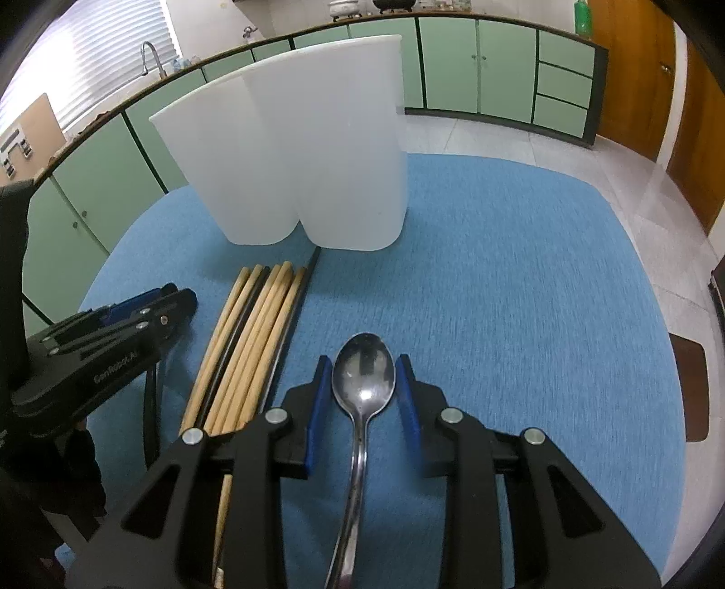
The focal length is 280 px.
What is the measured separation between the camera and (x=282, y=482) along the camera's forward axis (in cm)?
10.4

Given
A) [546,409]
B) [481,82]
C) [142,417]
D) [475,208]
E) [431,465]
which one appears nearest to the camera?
[431,465]

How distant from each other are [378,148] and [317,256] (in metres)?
0.083

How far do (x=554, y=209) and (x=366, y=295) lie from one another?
6.74 inches

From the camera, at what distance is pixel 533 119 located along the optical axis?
1.254 meters

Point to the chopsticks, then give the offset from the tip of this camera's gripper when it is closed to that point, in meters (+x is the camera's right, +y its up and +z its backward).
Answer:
[249, 340], offset (-0.066, 0.012, -0.017)

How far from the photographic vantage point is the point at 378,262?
0.562ft

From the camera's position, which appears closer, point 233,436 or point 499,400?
point 233,436

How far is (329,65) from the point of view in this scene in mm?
80

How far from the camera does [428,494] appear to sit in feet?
0.308

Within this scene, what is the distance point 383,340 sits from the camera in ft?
0.460

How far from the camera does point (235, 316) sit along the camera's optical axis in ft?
0.515

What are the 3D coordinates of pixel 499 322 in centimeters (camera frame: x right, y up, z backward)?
(7.2, -1.4, -13.5)

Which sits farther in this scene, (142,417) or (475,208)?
(475,208)

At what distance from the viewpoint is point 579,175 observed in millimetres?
1018

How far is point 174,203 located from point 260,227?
0.728 ft

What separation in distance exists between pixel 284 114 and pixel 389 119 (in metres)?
0.049

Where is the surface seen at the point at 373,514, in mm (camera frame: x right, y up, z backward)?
(4, -93, -92)
